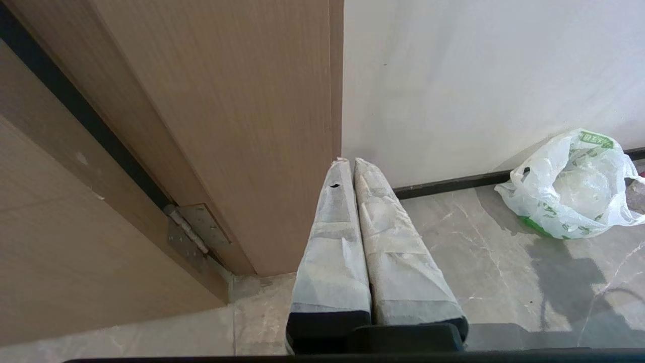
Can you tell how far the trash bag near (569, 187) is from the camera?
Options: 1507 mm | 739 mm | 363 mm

739 mm

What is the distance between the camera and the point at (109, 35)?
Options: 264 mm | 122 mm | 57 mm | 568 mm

264 mm

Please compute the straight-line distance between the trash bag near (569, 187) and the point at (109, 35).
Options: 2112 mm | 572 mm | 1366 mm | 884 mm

884 mm

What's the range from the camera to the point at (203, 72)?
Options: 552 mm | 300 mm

300 mm

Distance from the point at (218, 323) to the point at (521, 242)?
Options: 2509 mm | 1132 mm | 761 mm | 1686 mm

761 mm

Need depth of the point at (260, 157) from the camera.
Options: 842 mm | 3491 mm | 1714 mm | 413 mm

413 mm

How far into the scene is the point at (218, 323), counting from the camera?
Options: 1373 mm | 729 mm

729 mm

